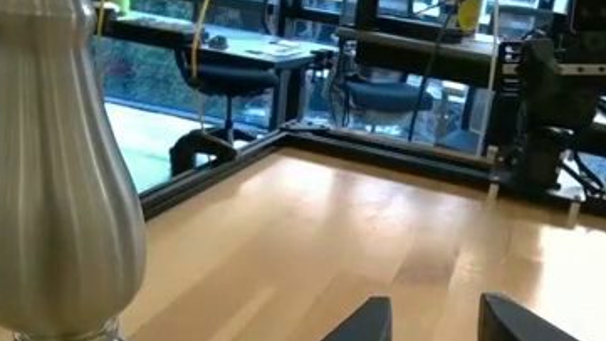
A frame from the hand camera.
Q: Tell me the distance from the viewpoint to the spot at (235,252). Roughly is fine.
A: Depth: 499 mm.
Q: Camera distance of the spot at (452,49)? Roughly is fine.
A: Estimated at 1048 mm.
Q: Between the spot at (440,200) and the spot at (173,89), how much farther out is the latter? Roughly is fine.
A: Around 2859 mm, I think.
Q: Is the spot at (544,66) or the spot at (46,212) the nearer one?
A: The spot at (46,212), by the look of it.
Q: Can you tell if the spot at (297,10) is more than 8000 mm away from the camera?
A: Nope.
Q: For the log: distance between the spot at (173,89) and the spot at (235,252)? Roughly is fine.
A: approx 3176 mm
